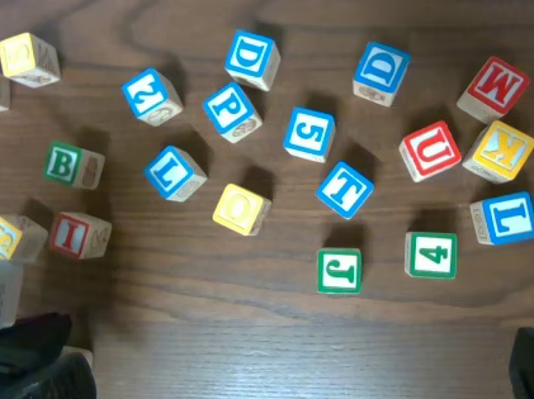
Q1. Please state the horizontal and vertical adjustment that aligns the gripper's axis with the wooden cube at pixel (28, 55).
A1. 20.9 cm to the left and 6.1 cm up

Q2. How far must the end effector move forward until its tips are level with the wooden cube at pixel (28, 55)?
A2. 28.0 cm

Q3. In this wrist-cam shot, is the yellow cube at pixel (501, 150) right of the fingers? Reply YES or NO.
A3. YES

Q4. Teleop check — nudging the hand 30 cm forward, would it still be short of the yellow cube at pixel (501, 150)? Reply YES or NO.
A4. NO

